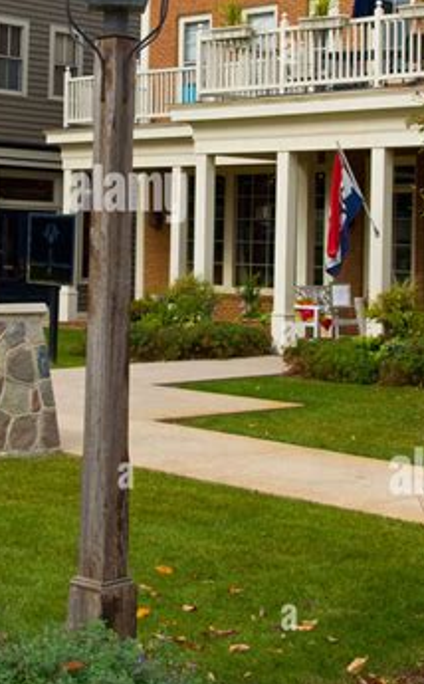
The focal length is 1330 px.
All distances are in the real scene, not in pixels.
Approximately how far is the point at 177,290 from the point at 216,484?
395 inches

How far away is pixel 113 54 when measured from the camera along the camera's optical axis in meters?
4.69

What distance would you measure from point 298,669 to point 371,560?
1.88 m

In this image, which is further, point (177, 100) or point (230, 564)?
point (177, 100)

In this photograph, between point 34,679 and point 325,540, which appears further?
point 325,540

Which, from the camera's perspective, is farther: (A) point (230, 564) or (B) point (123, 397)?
(A) point (230, 564)

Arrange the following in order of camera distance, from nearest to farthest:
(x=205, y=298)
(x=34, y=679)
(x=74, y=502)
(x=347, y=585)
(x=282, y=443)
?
(x=34, y=679) → (x=347, y=585) → (x=74, y=502) → (x=282, y=443) → (x=205, y=298)

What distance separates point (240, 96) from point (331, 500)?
12.7 meters

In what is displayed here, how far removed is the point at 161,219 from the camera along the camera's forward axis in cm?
2542

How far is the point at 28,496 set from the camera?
8.41 meters

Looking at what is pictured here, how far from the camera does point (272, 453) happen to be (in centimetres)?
1057

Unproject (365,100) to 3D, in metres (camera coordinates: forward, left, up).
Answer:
(17.90, -2.06, 3.25)

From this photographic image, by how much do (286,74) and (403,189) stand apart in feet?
8.99

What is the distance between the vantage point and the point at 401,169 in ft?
68.1

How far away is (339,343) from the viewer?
16064 millimetres

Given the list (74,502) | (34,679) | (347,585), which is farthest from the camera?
(74,502)

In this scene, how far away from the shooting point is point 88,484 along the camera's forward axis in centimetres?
477

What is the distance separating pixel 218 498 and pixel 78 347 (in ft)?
33.9

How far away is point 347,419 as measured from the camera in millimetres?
12565

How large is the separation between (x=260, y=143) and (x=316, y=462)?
1019 centimetres

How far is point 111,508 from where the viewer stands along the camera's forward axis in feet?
15.6

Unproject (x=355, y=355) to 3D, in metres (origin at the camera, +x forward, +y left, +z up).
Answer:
(15.69, -1.66, -0.15)

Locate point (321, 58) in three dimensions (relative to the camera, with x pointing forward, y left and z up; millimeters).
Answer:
(19237, -1597, 4106)
